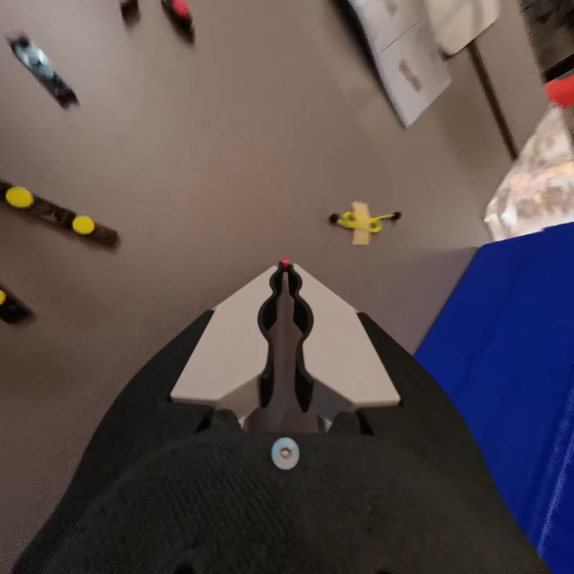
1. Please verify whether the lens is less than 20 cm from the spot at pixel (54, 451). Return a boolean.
True
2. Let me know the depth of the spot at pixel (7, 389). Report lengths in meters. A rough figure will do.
0.11 m.
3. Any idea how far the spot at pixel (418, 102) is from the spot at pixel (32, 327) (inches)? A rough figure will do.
13 in.
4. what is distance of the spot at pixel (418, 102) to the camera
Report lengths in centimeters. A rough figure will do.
24 cm.
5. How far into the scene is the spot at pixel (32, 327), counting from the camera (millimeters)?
112 mm.
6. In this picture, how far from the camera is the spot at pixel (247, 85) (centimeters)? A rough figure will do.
16 cm.
